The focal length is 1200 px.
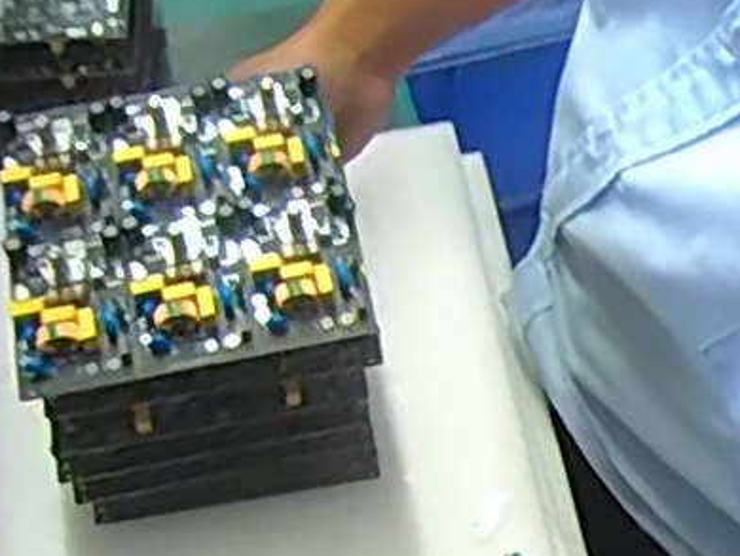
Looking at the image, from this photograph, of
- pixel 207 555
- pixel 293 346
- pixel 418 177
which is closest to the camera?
pixel 293 346

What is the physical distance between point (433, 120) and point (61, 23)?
8.51 inches

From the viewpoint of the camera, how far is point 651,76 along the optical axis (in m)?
0.398

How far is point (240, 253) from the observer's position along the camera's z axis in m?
0.498

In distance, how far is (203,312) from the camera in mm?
474

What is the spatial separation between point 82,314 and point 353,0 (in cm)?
21.0

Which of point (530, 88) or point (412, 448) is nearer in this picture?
point (412, 448)

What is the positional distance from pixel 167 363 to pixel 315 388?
0.072 m

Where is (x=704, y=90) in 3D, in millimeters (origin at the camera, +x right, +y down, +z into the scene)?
(104, -58, 368)

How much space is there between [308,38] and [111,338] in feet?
0.627

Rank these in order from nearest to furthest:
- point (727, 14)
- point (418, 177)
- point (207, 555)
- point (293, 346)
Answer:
point (727, 14) → point (293, 346) → point (207, 555) → point (418, 177)

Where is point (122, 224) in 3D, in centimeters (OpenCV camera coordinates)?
(-10.1, -2.2, 49.0)

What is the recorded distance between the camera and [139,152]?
19.71 inches

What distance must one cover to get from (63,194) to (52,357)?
72 millimetres

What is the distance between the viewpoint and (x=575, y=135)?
17.89 inches

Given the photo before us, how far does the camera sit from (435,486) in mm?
589

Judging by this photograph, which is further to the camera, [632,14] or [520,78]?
[520,78]

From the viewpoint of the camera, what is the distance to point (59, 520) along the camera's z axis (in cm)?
57.2

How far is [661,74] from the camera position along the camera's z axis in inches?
15.41

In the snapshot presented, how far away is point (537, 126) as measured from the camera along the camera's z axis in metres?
0.745

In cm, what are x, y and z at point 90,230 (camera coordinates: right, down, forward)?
(-11.5, -2.0, 49.5)

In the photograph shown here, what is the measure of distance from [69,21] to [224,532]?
28.8 cm
